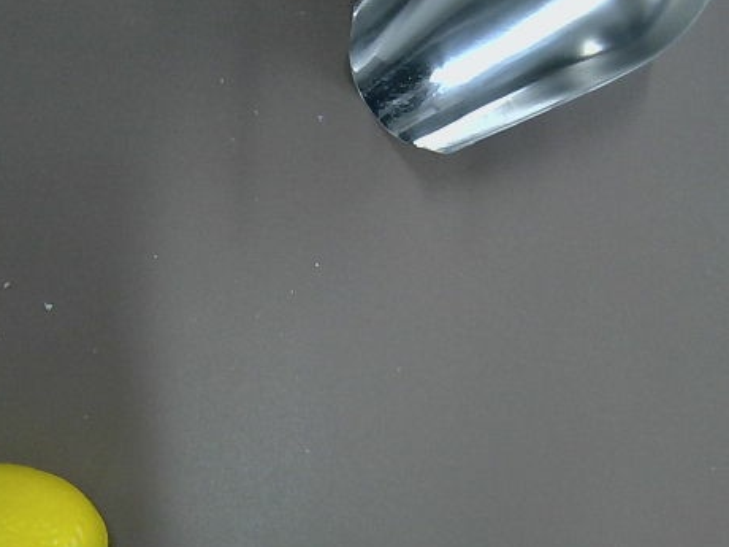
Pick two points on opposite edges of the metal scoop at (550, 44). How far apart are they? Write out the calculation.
Real span ≈ 12.9 cm
Edges: (349, 44), (671, 44)
Span in the image = 671 − 349 = 322 px
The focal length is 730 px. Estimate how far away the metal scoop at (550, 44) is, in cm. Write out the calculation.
Distance from the camera = focal length × real span / span in the image = 730 × 12.9 / 322 = 29.2 cm
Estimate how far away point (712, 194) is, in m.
0.337
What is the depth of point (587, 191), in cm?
33.2
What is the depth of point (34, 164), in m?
0.313
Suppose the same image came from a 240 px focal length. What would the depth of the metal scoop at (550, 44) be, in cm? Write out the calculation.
Distance from the camera = focal length × real span / span in the image = 240 × 12.9 / 322 = 9.6 cm
